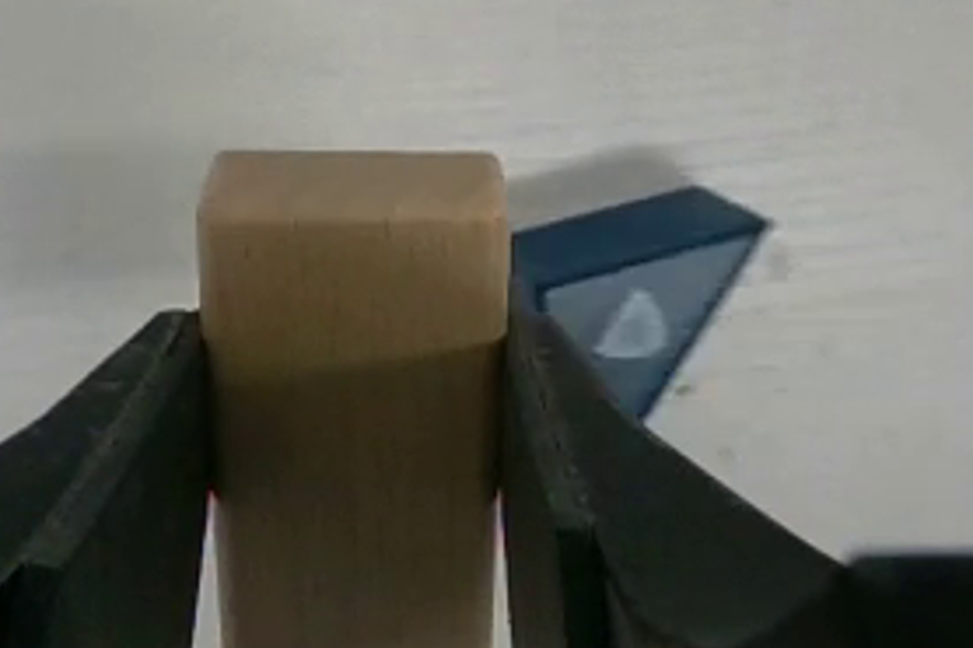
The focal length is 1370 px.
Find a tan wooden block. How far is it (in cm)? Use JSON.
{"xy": [351, 264], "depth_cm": 14.0}
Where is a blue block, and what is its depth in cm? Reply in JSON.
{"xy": [631, 278], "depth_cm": 23.0}
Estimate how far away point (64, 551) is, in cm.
8.5
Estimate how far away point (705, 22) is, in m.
0.248
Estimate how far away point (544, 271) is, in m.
0.230
